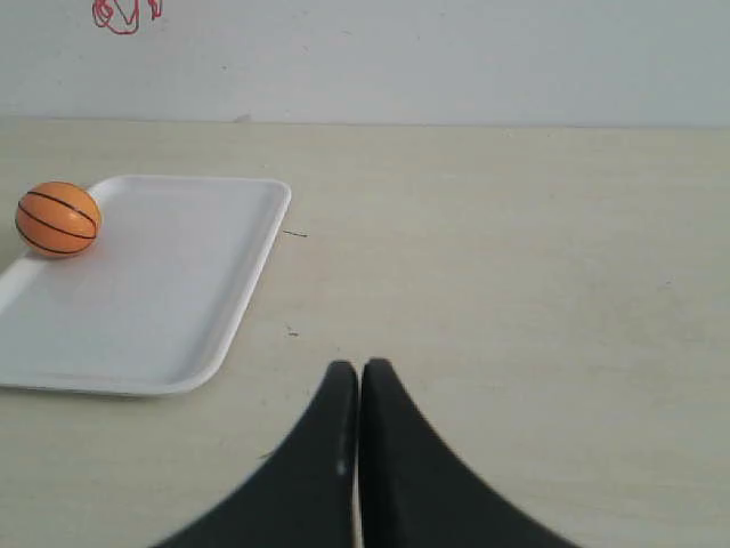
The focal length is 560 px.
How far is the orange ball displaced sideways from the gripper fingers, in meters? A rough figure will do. 0.23 metres to the left
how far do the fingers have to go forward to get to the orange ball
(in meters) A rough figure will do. About 0.32 metres
